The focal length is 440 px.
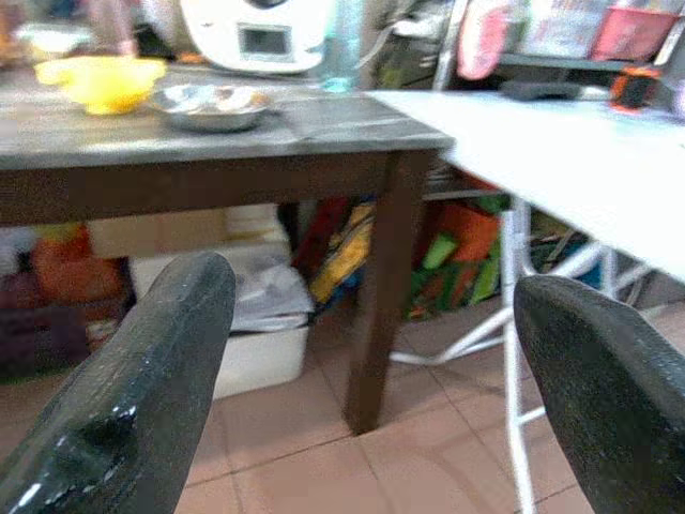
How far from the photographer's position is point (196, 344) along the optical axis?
0.248 ft

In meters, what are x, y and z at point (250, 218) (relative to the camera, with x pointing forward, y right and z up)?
(1.149, -0.251, 0.094)

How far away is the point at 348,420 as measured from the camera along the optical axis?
102.5 cm

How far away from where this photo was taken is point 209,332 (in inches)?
3.25

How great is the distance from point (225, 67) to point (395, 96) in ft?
1.111

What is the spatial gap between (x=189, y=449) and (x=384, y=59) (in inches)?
48.65

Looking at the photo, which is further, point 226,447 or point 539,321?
point 226,447

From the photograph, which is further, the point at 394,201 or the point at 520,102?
the point at 520,102

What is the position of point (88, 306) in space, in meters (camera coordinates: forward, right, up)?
(1.040, -0.622, -0.127)

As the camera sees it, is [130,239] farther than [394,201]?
Yes

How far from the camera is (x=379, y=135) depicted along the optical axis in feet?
1.991

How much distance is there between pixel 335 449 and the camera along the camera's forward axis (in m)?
0.982

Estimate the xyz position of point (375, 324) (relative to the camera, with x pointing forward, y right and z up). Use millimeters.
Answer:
(833, 56, -135)

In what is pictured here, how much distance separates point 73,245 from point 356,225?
659mm

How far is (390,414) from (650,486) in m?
1.078

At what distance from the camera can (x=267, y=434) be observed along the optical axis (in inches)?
39.39

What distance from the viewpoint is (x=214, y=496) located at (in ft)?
2.872

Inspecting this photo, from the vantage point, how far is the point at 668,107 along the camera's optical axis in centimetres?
101.7

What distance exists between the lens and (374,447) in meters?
0.995

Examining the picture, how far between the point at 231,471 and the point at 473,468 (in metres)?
0.534

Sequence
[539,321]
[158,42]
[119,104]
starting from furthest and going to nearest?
[158,42] > [119,104] > [539,321]

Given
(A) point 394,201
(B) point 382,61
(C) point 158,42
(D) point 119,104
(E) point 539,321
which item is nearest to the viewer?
(E) point 539,321

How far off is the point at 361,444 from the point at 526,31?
40.69 inches
